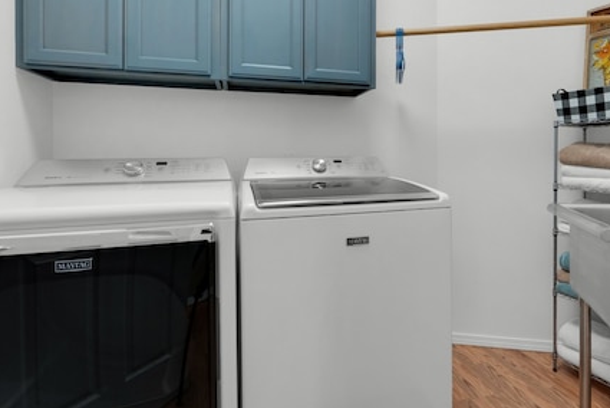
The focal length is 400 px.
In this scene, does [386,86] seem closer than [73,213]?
No

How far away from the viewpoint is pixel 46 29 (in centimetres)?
160

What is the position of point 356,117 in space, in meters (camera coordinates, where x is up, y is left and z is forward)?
(0.47, -0.29, 2.14)

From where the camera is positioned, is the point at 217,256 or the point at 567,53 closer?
the point at 217,256

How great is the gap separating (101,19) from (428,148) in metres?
1.66

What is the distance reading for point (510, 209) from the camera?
217 centimetres

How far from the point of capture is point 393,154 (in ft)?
7.24

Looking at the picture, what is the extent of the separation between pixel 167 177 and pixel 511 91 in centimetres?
181

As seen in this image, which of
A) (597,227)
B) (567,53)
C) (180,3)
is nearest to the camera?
(597,227)

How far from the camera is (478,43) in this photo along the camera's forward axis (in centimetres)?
210

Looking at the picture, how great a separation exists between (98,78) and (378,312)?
5.04 feet

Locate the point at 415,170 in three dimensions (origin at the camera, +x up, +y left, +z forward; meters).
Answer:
(0.20, -0.64, 2.24)

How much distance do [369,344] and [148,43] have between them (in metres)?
1.40

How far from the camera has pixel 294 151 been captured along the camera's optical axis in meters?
2.10

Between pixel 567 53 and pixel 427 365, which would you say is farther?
pixel 567 53

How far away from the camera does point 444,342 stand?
4.57ft

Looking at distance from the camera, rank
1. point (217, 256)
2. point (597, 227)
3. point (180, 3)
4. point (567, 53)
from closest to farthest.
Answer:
point (597, 227), point (217, 256), point (180, 3), point (567, 53)

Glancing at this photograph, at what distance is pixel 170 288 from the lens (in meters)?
1.24

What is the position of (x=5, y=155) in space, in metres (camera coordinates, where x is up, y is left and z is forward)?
(0.19, 1.06, 1.63)

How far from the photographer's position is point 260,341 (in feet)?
4.29

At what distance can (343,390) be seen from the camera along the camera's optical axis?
1.36 m

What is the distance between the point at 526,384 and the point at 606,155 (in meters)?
1.14

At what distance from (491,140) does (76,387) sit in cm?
207
